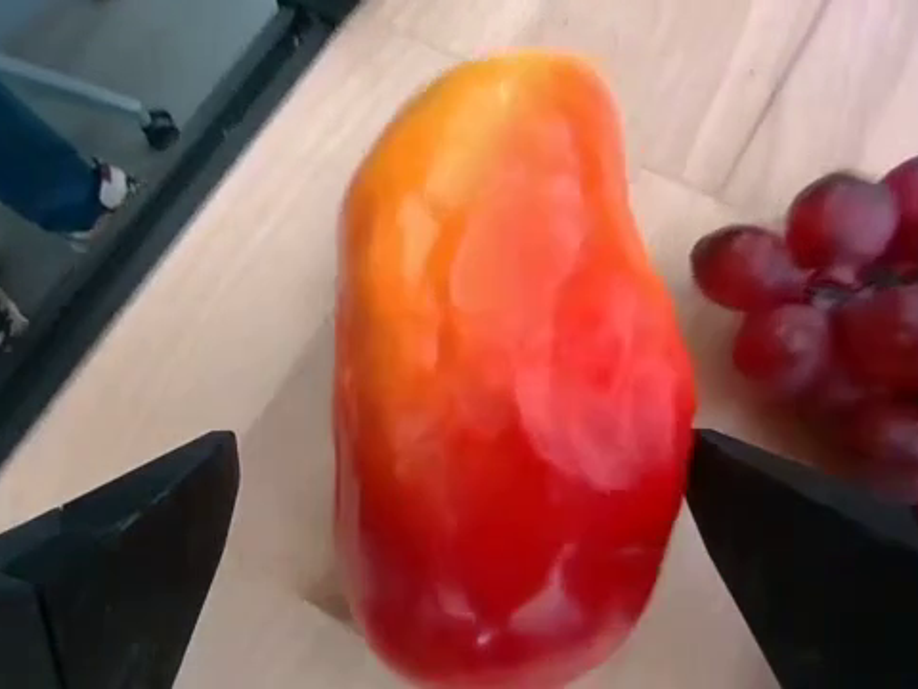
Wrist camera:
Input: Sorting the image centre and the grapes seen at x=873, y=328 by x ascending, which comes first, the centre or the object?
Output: the centre
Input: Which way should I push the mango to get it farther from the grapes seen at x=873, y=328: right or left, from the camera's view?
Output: left
